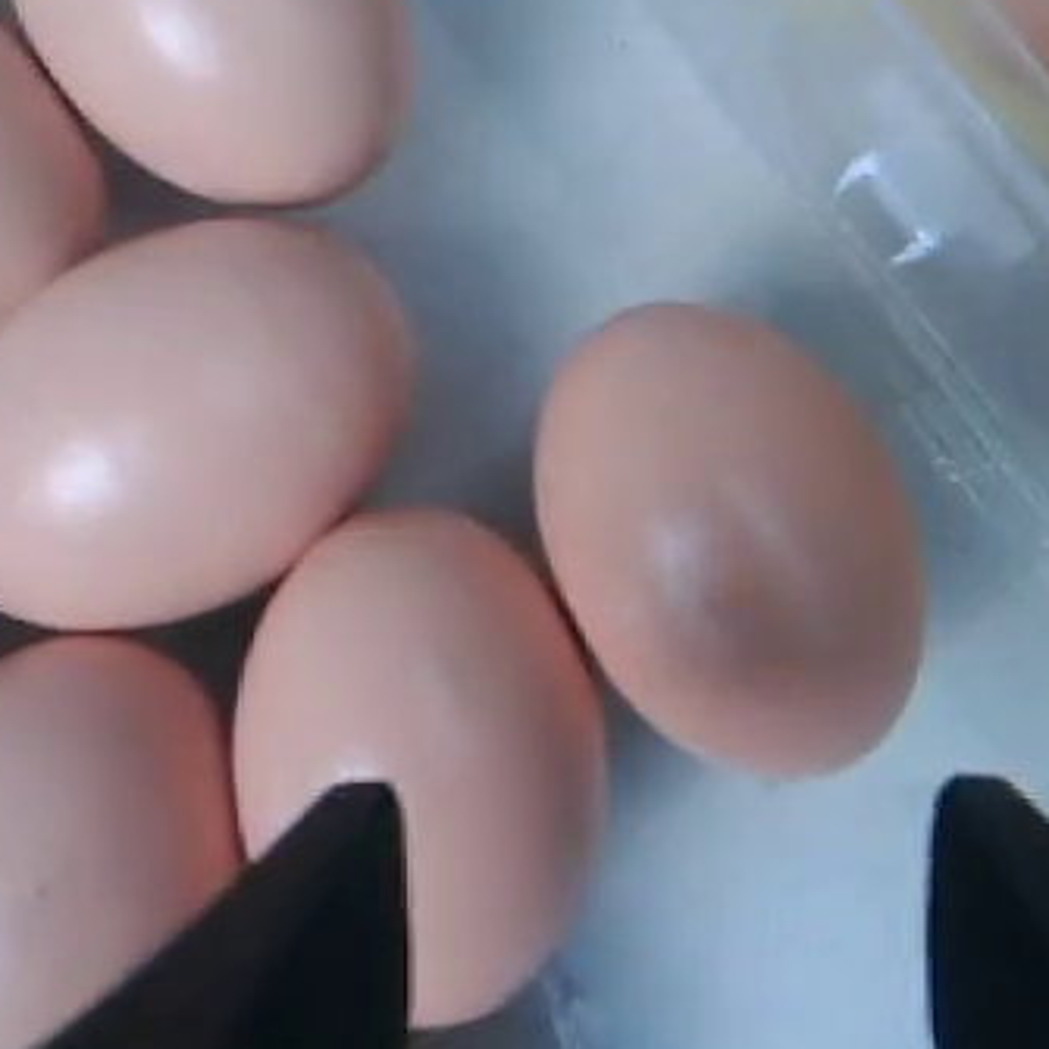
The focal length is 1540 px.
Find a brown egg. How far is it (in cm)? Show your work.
Location: (414, 665)
Endpoints: (281, 593), (578, 907)
Size in pixels = √((578 − 281)² + (907 − 593)²) = 432 px
True size ≈ 4.7 cm
Depth = focal length × true size ÷ size in pixels = 1540 × 4.7 ÷ 432 = 16.8 cm
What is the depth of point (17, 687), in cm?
16.5
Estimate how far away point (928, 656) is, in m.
0.213
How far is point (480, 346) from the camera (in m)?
0.215
